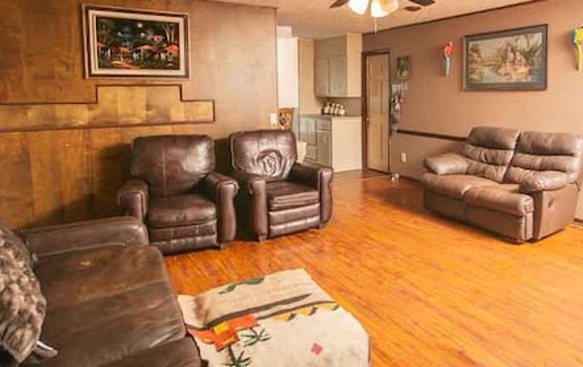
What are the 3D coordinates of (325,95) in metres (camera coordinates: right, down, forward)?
(0.61, -1.55, 8.23)

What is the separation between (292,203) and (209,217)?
77 cm

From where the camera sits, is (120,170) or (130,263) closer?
(130,263)

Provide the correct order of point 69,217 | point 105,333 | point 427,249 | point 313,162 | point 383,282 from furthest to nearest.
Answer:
point 313,162 → point 69,217 → point 427,249 → point 383,282 → point 105,333

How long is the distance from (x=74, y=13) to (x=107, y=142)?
121cm

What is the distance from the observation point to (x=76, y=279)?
7.67 ft

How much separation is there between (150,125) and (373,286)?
2891mm

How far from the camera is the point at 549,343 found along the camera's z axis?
2.44 meters

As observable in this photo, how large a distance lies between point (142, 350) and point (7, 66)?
3623mm

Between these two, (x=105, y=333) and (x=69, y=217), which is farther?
(x=69, y=217)

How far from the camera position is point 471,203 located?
438 cm

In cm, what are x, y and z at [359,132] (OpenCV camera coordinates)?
(115, -86, 782)

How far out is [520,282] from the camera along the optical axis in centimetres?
324

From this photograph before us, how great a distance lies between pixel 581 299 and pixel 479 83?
324 cm

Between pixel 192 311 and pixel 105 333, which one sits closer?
pixel 105 333

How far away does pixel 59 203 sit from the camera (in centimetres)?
468

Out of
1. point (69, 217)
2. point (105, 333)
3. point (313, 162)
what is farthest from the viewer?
point (313, 162)

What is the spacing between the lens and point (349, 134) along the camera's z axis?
25.4 feet

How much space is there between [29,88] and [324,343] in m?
3.87

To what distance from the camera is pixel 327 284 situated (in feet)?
11.0

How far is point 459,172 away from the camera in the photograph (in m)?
5.08

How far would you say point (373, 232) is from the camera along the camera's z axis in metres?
4.50

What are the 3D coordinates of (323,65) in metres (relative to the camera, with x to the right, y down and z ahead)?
(0.56, -2.07, 8.19)
